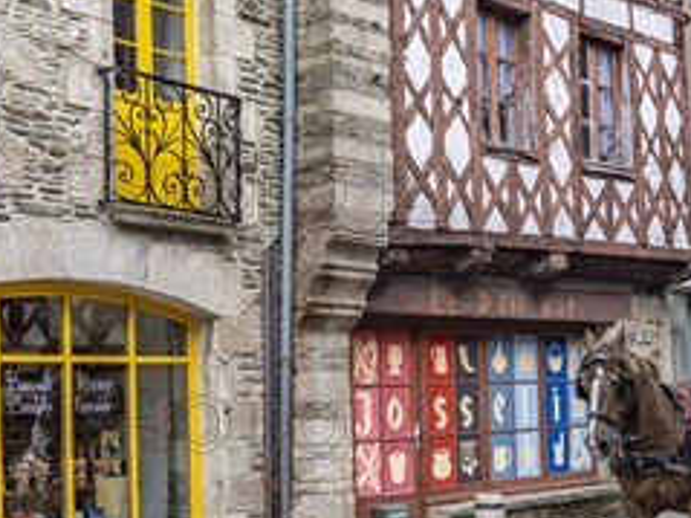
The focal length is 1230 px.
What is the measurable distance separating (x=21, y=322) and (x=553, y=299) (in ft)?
18.0

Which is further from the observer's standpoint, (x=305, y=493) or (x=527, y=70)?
(x=527, y=70)

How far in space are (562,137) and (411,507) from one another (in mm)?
3571

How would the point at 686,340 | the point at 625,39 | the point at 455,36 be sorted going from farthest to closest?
the point at 686,340
the point at 625,39
the point at 455,36

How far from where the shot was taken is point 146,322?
27.3ft

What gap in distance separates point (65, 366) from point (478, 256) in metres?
3.75

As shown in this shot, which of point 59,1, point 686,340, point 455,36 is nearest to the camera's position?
point 59,1

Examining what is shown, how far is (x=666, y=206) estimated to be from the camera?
12.3 meters

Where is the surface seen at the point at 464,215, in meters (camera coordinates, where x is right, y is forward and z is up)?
(0.97, 10.05, 0.35)

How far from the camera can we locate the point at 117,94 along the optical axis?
805cm

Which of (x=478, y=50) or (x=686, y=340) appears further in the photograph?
(x=686, y=340)

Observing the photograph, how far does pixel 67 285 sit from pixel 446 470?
14.2ft

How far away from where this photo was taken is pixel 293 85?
29.8 ft

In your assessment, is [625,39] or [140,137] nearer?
[140,137]

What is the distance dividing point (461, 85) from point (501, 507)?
3508mm

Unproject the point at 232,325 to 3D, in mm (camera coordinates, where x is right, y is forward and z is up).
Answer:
(-789, 8618, -466)

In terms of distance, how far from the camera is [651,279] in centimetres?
1247

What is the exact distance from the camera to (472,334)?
11052 mm

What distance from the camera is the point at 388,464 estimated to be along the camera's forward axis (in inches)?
399

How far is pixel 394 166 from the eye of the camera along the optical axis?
376 inches

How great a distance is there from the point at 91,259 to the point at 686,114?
292 inches

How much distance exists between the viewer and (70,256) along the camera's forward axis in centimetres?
754

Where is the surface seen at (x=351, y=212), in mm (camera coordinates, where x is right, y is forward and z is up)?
(42, 8918, 334)
